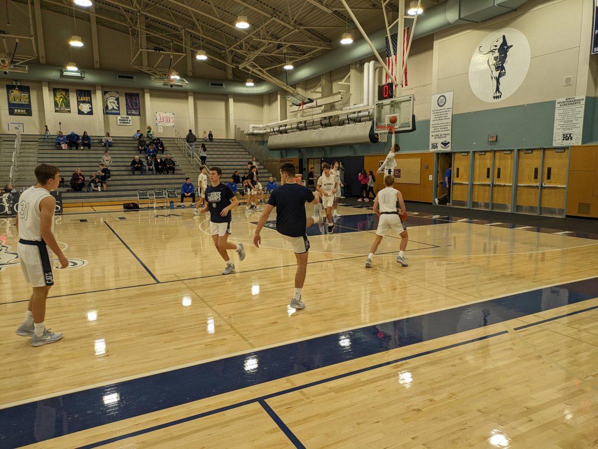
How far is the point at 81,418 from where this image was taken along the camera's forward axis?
9.95 ft

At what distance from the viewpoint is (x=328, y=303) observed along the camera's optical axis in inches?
221

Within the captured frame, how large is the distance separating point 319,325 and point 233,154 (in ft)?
88.5

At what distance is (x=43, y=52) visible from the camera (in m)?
26.8

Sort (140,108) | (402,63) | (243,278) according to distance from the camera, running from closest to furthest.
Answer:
(243,278) → (402,63) → (140,108)

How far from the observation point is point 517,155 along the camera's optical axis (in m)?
16.0

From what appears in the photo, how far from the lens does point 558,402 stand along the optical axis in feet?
10.4

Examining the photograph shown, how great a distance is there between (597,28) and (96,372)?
54.4 ft

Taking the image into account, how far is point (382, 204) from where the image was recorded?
7500mm

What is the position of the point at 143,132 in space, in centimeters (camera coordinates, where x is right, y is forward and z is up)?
(-1181, 3080, 695)

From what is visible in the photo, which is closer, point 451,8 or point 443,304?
point 443,304

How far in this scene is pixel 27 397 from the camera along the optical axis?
131 inches

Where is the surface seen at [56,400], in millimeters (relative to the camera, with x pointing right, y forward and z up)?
(-1956, 3270, -1420)

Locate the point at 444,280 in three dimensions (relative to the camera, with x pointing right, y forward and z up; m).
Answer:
(2.39, 6.65, -0.92)

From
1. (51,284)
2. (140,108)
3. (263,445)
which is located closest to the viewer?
(263,445)

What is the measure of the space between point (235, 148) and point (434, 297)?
27.6 m

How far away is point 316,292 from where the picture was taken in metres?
6.12

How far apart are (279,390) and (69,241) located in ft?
30.9

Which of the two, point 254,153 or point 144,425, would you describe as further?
point 254,153

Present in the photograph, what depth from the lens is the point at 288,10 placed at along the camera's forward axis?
802 inches

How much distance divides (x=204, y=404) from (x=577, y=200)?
15297 millimetres

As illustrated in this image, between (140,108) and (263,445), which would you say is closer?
(263,445)

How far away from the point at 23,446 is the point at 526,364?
411 cm
